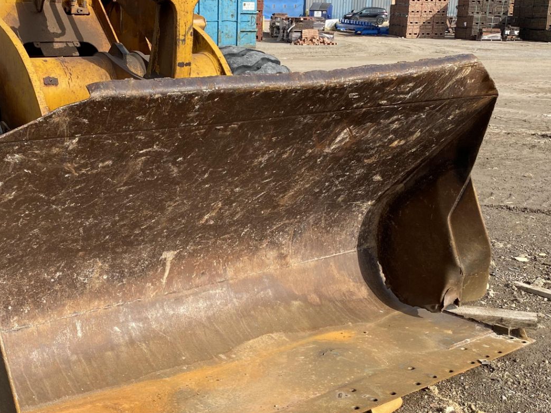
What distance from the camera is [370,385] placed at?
3.06m

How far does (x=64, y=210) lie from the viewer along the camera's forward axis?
2717 millimetres

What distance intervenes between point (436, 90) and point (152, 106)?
4.35ft

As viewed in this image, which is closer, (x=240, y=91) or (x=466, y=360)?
(x=240, y=91)

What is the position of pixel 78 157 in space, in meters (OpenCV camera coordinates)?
(-0.68, -0.17, 2.51)

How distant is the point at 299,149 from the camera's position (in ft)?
10.6

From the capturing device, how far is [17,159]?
2.34 metres

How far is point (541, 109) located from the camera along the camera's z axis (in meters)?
12.6

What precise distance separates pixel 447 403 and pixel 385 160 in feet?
3.87

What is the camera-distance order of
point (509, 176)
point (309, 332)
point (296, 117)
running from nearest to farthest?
point (296, 117) < point (309, 332) < point (509, 176)

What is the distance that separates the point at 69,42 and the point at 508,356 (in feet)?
10.3

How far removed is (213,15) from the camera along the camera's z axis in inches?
923

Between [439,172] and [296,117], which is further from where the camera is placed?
[439,172]

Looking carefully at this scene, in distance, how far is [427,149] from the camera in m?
3.63

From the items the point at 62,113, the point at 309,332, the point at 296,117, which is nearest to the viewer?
the point at 62,113

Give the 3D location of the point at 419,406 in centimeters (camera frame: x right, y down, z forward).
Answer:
(62, 87, 318)

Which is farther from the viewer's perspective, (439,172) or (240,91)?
(439,172)

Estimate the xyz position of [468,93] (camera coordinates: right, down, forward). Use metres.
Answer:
(0.84, -0.49, 3.33)

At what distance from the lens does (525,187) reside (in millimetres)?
7321

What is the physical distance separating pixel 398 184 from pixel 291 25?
28554 mm

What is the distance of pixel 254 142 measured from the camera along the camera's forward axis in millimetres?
3007

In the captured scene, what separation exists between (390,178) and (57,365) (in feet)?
6.21

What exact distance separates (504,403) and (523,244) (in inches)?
100
